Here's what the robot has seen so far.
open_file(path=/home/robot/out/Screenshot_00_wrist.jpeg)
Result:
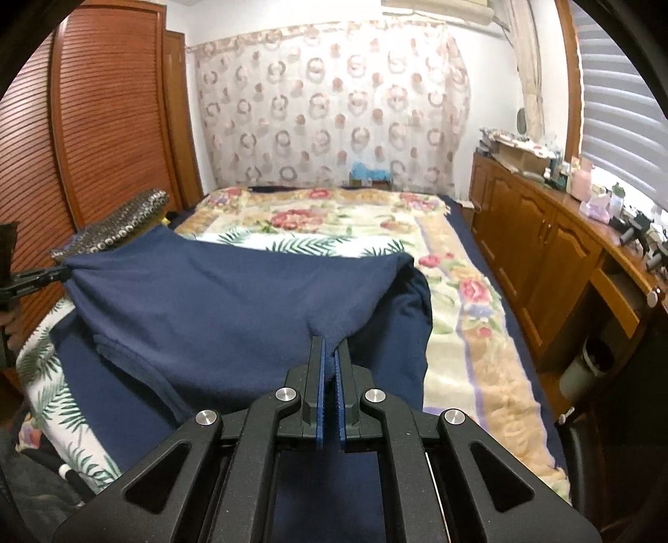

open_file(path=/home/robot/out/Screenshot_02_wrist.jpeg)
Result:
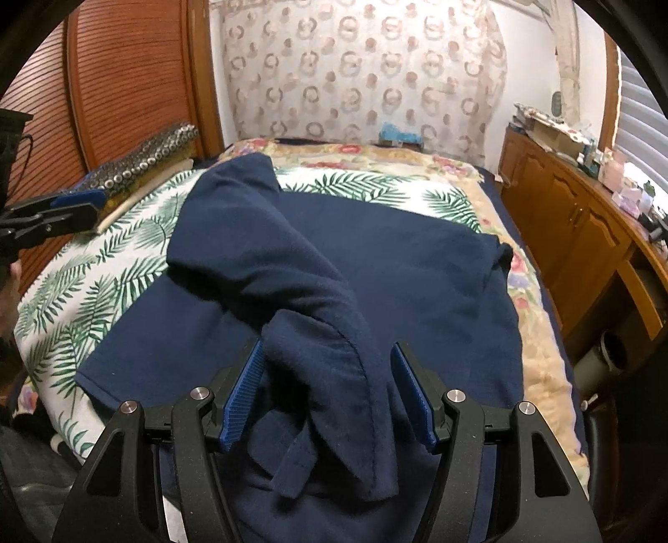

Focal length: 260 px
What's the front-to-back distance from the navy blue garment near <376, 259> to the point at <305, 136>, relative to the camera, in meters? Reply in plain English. Roughly 1.75 metres.
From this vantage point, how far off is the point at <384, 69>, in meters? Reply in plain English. It's about 1.44 metres away.
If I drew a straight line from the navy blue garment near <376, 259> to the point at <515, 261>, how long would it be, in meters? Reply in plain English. It's about 0.68 metres.
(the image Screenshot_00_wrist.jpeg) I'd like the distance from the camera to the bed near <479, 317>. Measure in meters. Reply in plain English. Maybe 0.62 metres.
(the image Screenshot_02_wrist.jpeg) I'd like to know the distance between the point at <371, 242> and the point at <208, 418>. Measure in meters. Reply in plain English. I'd say 0.19 metres.
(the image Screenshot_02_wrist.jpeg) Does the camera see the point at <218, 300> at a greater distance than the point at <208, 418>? Yes
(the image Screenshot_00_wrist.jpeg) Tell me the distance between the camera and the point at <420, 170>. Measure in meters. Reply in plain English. Looks like 1.88 metres.
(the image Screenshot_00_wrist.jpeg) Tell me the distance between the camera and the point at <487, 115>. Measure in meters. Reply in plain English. Its depth is about 1.49 metres.
